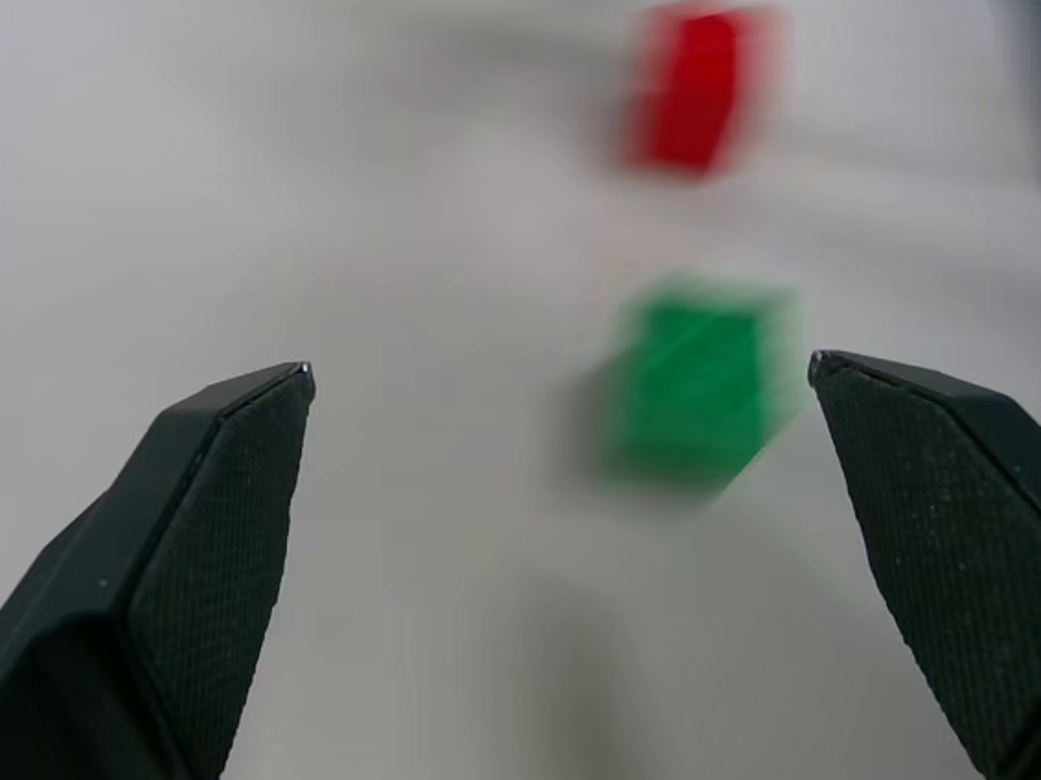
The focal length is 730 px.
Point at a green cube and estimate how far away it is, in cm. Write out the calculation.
Location: (697, 412)
Endpoints: (623, 374), (777, 387)
Span in pixels = √((777 − 623)² + (387 − 374)²) = 155 px
Physical span ≈ 3.3 cm
Depth = focal length × physical span ÷ span in pixels = 730 × 3.3 ÷ 155 = 15.5 cm
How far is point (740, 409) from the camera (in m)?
0.154
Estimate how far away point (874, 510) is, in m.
0.085
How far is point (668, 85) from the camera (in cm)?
21.2
